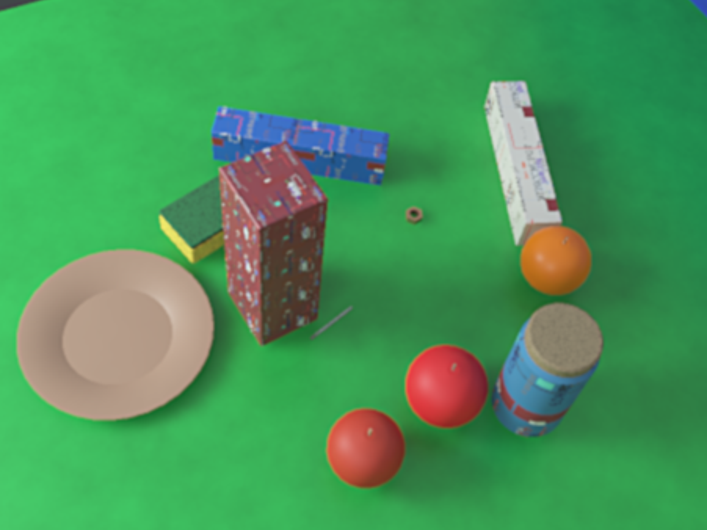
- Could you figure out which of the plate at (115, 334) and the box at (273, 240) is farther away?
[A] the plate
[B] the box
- A
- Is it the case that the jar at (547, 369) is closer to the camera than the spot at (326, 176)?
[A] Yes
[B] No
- A
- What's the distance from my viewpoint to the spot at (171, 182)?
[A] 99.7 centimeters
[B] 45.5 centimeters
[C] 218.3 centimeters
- A
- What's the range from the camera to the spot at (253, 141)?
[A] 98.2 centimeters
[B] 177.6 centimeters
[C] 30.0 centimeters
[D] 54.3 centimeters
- A
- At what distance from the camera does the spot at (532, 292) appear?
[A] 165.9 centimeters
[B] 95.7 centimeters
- B
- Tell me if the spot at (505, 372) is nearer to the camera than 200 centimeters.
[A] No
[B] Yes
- B
